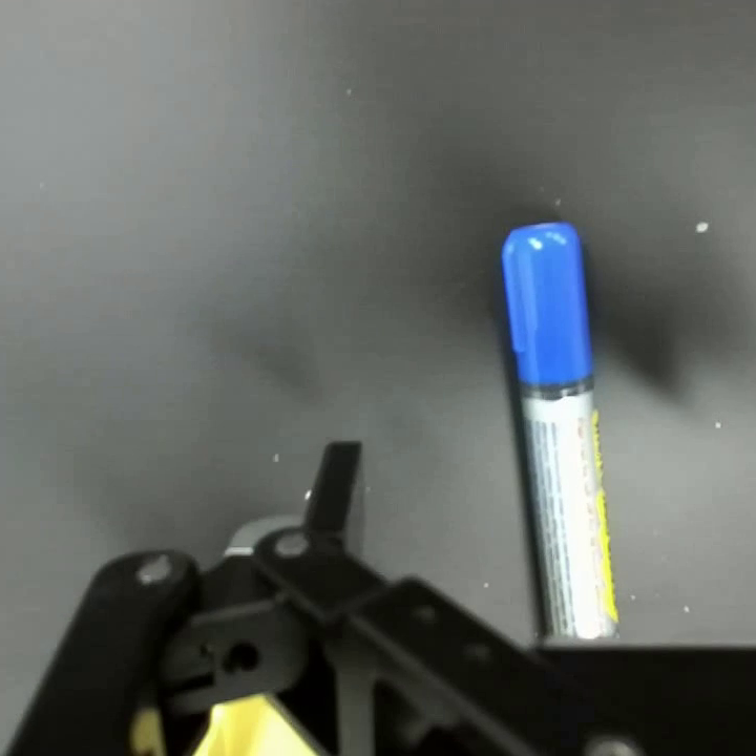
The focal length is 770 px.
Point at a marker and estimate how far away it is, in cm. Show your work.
Location: (540, 253)
Opposite edges: (525, 435), (597, 428)
Span in pixels = √((597 - 525)² + (435 - 428)²) = 72 px
True span ≈ 1.7 cm
Distance from the camera = focal length · true span / span in pixels = 770 · 1.7 / 72 = 18.2 cm
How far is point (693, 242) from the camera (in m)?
0.190
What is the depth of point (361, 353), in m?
0.195
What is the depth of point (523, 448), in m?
0.203
